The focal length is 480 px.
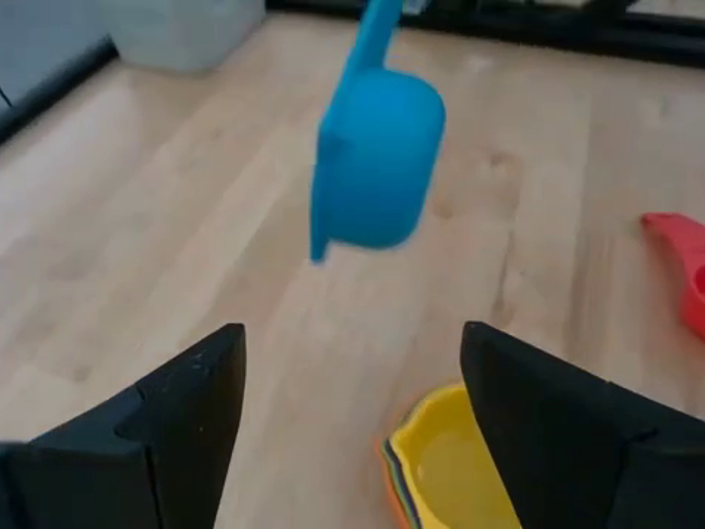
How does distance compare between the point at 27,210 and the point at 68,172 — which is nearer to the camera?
the point at 27,210

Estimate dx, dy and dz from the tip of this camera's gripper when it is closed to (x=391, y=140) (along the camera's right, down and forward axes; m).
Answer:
(0.011, -0.058, 0.037)

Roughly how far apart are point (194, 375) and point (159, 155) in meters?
0.415

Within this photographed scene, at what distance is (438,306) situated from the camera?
33.3 centimetres

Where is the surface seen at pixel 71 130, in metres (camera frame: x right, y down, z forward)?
(-0.290, -0.139, 0.466)

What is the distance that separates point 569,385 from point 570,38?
0.577 m

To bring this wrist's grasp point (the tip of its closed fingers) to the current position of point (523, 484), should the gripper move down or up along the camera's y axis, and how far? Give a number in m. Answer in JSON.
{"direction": "down", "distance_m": 0.018}

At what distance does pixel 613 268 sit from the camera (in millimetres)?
356

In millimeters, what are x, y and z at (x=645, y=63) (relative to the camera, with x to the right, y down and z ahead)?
(312, -215, 535)

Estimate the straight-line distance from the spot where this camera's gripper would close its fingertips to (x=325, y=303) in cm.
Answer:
22.5

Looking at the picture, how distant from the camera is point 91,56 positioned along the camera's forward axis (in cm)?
53.0

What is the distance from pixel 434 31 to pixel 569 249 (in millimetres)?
354

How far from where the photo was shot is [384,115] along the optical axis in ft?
0.484

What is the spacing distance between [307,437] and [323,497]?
34 millimetres

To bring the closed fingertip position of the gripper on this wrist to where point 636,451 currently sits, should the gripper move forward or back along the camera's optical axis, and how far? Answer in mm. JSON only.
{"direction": "back", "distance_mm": 50}

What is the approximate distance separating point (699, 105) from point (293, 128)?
1.293 ft

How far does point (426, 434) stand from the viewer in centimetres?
23.2

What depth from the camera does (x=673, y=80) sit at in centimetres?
51.4

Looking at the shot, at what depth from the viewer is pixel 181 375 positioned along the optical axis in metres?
0.076

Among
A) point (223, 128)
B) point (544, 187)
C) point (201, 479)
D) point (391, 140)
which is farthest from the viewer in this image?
point (223, 128)

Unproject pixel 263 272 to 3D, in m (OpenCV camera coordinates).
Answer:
(-0.067, 0.006, 0.351)

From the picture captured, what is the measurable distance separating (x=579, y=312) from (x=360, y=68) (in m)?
0.250

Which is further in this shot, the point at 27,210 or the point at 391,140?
the point at 27,210

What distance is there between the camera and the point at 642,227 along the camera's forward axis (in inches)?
15.02

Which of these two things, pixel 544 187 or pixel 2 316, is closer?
pixel 2 316

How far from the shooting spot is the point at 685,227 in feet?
1.174

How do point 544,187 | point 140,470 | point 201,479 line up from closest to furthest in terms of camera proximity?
point 140,470
point 201,479
point 544,187
